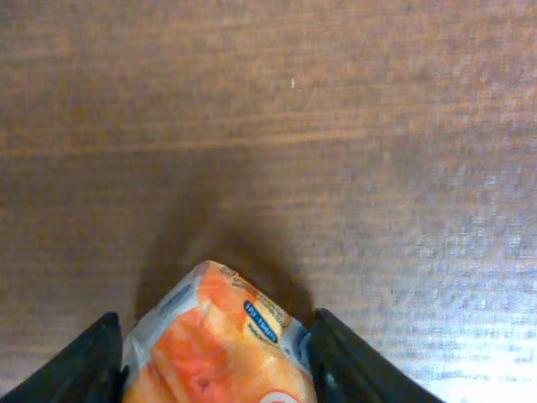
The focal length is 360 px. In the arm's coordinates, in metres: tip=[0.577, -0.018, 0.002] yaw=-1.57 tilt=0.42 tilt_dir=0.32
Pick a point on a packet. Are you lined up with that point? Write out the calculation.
Packet: pixel (216, 345)
Going straight down, the gripper lands at: (215, 330)
Gap right in the image ≈ 0.002 m
Gap up in the image ≈ 0.005 m, ignoring height (the point only appears below the landing spot because of the viewpoint)
Image right, in the arm's axes = (cos(yaw), sin(yaw)) = (cos(-1.57), sin(-1.57)) = (0.001, -1.000)
Image up, in the arm's axes = (-sin(yaw), cos(yaw)) = (1.000, 0.001)
Move = gap right × image right + gap up × image up = 0.002 × (0.001, -1.000) + 0.005 × (1.000, 0.001) = (0.005, -0.002) m
New position = tip + move = (0.577, -0.018) + (0.005, -0.002) = (0.582, -0.020) m
Distance to move = √(0.005² + (-0.002)²) = 0.005 m
Lined up (within 0.02 m)? 0.005 < 0.02, so yes
